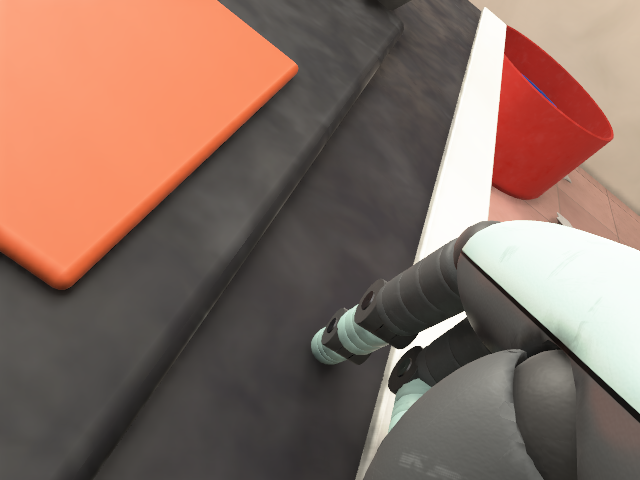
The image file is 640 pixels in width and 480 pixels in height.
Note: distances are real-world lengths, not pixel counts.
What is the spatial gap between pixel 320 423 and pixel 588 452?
0.131 m

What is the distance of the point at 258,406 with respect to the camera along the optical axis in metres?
0.174

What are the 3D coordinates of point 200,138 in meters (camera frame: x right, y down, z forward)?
(-0.043, -0.037, 0.199)

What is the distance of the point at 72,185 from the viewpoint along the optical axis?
0.155 metres

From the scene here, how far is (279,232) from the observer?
0.758ft

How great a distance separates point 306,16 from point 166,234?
22.1 cm

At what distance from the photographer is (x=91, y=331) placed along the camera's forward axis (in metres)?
0.139

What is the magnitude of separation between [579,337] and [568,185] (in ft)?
10.789

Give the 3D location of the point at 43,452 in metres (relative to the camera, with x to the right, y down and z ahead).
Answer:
(-0.059, 0.045, 0.117)

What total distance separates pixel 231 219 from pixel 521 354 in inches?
5.12

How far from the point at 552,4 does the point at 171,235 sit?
3.337 meters

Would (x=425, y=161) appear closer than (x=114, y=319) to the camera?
No

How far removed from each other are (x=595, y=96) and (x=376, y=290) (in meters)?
3.482

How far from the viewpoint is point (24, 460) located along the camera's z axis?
11.4 cm

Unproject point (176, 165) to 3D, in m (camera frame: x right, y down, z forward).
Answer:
(-0.048, -0.025, 0.183)

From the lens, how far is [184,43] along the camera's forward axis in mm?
232

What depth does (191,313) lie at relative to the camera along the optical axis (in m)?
0.161

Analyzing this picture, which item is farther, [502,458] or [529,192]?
[529,192]

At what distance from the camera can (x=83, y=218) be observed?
15.0 centimetres

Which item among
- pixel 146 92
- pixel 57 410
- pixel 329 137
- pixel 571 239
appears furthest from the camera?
pixel 329 137

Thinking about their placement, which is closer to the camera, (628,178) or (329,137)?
(329,137)

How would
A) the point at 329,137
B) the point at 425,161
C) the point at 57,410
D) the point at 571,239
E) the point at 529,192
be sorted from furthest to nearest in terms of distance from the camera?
the point at 529,192, the point at 425,161, the point at 329,137, the point at 57,410, the point at 571,239

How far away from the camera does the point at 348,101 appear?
30.5 centimetres
